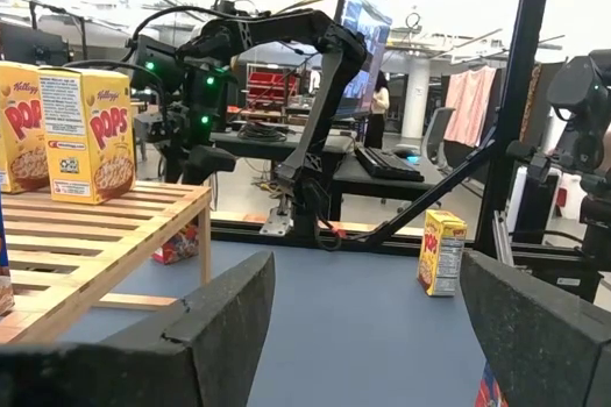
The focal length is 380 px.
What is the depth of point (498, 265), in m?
0.09
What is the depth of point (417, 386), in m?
0.40
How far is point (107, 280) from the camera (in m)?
0.25
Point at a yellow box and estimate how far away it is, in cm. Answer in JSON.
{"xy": [87, 115], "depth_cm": 33.4}
